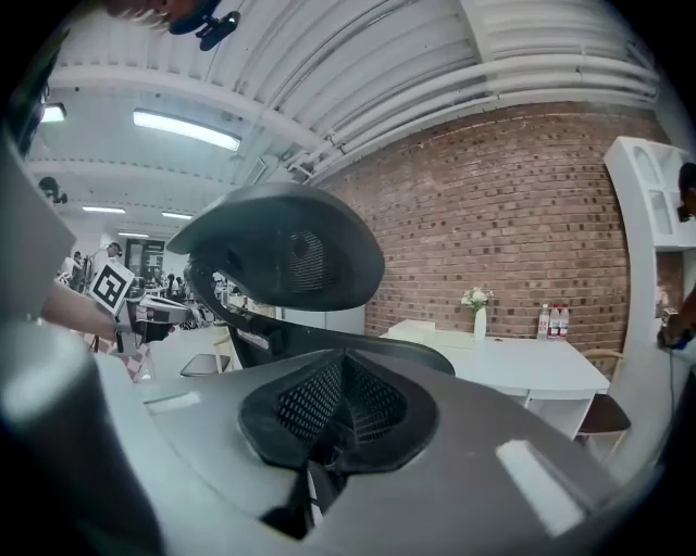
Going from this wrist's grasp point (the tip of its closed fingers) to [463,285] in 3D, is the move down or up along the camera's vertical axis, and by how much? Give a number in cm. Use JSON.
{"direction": "down", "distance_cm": 5.6}

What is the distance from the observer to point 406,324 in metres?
1.203

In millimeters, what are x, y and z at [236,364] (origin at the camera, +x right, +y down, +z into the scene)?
(-1038, 891, 1255)

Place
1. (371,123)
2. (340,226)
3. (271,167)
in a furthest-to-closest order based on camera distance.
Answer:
1. (271,167)
2. (371,123)
3. (340,226)

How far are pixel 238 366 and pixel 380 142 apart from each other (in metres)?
2.708

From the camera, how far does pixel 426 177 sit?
124.9 centimetres

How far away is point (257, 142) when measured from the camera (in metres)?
1.778

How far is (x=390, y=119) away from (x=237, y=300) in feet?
12.411

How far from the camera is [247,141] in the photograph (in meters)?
1.728

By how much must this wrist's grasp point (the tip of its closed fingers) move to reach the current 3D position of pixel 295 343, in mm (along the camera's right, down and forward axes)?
(-63, 47, 100)

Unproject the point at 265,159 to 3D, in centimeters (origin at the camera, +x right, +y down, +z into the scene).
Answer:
(-113.9, -157.2, 192.3)

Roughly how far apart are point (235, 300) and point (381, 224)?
10.760 ft

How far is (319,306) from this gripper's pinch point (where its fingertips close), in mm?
104

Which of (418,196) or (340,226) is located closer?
(340,226)

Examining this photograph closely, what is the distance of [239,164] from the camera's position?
2.184 metres

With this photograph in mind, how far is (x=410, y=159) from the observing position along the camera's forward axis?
134.8 centimetres

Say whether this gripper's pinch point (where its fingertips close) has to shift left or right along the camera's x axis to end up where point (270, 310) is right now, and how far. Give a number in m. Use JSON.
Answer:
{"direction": "left", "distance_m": 0.960}

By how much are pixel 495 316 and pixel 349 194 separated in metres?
1.853

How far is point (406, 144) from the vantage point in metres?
1.374

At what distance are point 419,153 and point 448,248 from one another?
3.121 ft

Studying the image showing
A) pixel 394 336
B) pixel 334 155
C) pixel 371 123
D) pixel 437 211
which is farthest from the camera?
pixel 334 155

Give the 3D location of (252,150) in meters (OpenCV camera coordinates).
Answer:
(-1.382, -1.771, 1.908)

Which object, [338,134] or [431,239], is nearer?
[431,239]

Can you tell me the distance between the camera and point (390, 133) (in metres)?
1.291

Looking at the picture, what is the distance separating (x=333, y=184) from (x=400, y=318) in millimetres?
1869

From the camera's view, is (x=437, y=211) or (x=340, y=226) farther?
(x=437, y=211)

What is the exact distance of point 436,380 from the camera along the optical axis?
0.213 feet
